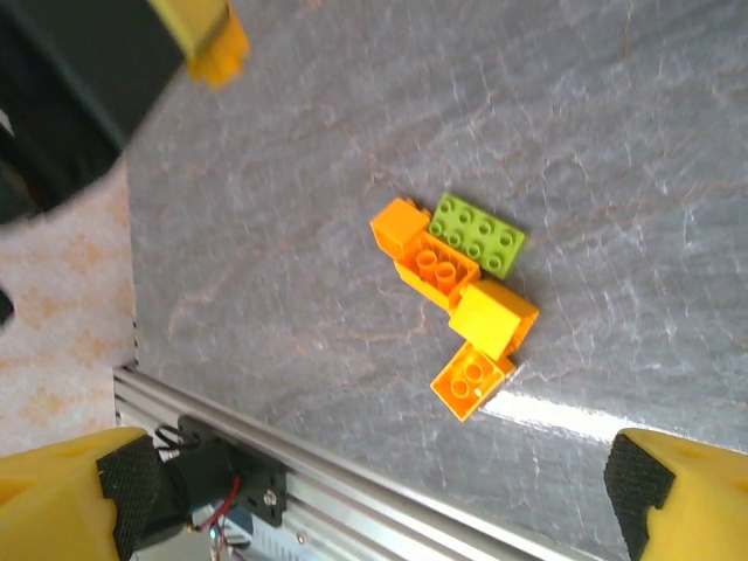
### If you spun the picture half a turn, which of the green brick seen at column 461, row 224 or the smooth orange brick seen at column 471, row 376 would sit lower in the frame?
the green brick

### If the photo is trimmed a little at a time from the bottom, which of the green brick seen at column 461, row 224 or the smooth orange brick seen at column 471, row 376 gets cut off first?
the smooth orange brick

